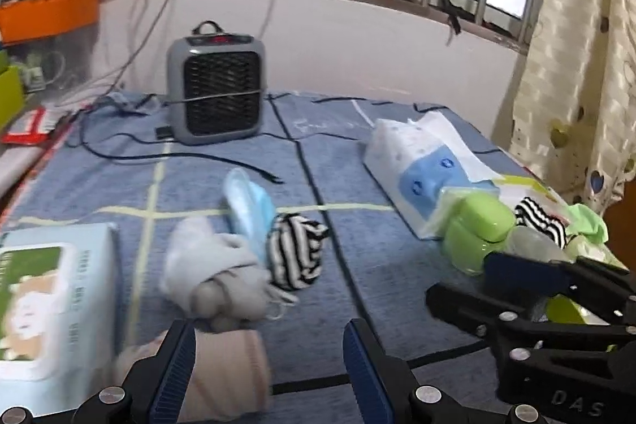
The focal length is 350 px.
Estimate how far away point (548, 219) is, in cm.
26.9
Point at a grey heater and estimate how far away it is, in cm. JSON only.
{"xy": [217, 83], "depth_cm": 36.3}
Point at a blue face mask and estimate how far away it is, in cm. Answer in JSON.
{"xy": [249, 202], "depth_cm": 25.8}
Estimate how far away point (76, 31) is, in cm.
53.0
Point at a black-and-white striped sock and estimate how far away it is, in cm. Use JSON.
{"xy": [297, 247], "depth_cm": 22.6}
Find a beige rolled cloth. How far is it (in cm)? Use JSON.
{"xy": [223, 379], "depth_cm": 15.0}
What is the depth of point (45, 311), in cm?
14.6
